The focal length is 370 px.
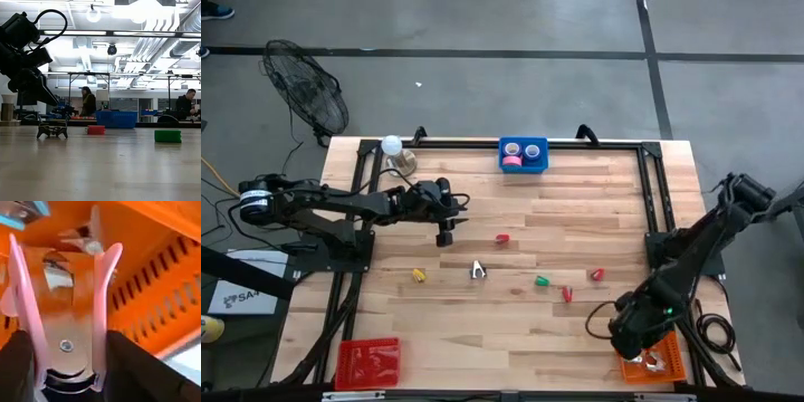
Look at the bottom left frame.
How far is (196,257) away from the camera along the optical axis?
0.191 m

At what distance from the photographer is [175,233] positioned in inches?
8.05

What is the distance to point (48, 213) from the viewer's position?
0.178 m

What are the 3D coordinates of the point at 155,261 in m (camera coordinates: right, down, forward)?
(0.030, -0.023, 0.214)

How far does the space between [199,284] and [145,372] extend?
117 mm

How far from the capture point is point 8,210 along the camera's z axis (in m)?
0.168

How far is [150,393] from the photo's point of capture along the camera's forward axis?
0.072 meters

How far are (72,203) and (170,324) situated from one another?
0.080 meters

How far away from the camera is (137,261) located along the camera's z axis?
0.222m

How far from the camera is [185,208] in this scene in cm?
14.7

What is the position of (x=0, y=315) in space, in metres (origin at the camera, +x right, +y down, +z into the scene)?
(-0.054, 0.007, 0.194)

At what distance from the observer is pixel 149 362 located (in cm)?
8.8

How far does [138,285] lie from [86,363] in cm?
12.9

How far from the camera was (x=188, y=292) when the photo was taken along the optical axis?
7.66 inches

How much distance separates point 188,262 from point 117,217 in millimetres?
42

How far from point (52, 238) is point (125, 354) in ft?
0.402

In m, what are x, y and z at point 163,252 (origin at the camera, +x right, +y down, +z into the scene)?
(0.033, -0.027, 0.210)
